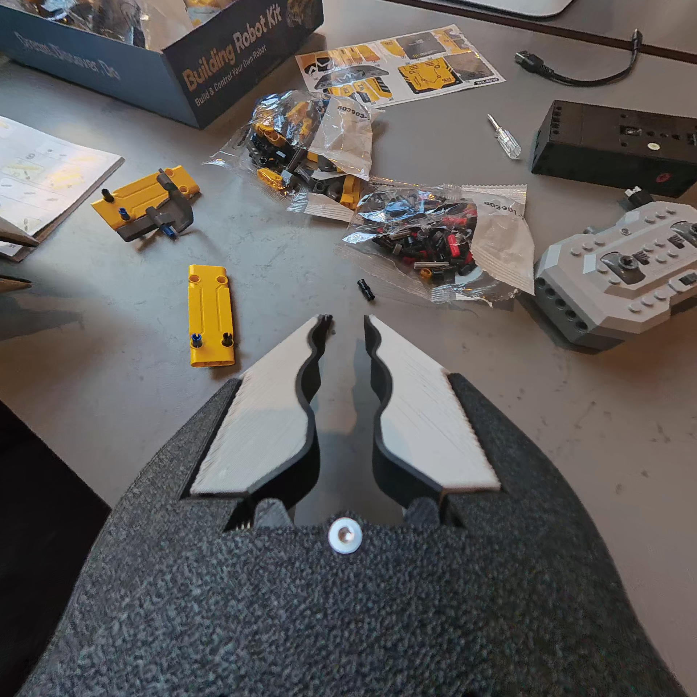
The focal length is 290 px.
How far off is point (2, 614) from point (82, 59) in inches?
18.44

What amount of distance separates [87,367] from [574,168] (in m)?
0.372

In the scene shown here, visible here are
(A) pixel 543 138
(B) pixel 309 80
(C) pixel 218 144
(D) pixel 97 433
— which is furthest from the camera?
(B) pixel 309 80

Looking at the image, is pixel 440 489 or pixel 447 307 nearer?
pixel 440 489

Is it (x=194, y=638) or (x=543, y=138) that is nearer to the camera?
(x=194, y=638)

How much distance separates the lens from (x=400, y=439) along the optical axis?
0.075m

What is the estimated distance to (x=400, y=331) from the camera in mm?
184

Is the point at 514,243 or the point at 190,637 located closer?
the point at 190,637

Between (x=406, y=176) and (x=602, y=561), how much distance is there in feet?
0.859

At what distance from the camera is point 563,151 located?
218 mm

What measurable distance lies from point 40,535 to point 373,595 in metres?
0.326

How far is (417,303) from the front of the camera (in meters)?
0.192

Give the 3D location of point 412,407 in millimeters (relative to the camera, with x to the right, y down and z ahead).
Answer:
(18, 17, 84)

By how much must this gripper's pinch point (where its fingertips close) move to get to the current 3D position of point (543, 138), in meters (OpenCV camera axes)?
(0.152, -0.149, 0.074)

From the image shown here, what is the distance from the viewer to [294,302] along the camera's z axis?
7.75 inches

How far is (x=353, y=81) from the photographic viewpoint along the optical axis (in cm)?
30.5

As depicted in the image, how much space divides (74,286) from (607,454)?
1.145 ft

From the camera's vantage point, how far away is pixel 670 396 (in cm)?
16.0

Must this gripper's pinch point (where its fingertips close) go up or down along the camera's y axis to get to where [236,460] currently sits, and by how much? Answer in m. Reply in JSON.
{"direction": "down", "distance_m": 0.040}

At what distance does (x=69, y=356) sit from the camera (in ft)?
0.615

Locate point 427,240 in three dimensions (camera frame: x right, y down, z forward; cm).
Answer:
(5.4, -7.4, 20.1)

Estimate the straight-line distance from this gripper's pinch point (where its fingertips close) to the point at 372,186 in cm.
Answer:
14.0

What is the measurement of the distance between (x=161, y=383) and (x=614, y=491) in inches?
9.86

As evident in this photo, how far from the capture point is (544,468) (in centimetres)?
6.8

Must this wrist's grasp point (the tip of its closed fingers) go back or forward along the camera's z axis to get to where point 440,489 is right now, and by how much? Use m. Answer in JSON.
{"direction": "back", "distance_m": 0.090}

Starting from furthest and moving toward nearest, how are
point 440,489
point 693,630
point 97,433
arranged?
point 97,433
point 693,630
point 440,489

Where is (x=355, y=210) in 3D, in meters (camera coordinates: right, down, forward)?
(0.005, -0.099, 0.210)
